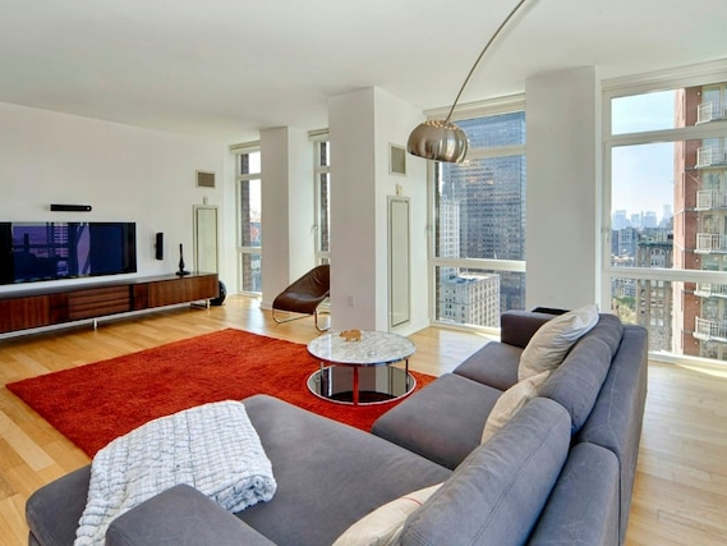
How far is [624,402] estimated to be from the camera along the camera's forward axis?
4.89 ft

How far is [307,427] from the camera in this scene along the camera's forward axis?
6.04ft

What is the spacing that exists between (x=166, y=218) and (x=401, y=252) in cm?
370

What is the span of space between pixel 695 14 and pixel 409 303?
3543 mm

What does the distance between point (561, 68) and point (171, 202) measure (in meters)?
5.39

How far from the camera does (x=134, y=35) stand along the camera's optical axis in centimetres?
330

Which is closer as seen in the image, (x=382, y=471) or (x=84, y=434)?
(x=382, y=471)

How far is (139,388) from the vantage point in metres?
3.46

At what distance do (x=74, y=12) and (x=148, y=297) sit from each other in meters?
3.65

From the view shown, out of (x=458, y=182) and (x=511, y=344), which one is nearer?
(x=511, y=344)

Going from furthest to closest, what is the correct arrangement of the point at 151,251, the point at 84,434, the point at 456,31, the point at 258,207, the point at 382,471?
the point at 258,207
the point at 151,251
the point at 456,31
the point at 84,434
the point at 382,471

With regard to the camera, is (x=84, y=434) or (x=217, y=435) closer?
(x=217, y=435)

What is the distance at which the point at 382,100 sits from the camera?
4.69m

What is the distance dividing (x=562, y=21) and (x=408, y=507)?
337cm

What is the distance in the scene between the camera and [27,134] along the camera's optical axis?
16.6ft

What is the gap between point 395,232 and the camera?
4954 millimetres

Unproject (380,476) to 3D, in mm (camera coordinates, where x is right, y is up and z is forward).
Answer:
(57, -690, 1501)

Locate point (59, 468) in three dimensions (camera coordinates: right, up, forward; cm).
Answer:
(-163, -105, 237)

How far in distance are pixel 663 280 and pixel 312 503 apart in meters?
4.15

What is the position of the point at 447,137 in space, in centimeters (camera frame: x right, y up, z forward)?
(50, 80, 261)

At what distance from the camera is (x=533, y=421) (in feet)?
3.84

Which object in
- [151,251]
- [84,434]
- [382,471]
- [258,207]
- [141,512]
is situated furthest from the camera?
[258,207]

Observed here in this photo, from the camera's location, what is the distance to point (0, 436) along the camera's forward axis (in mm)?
2706
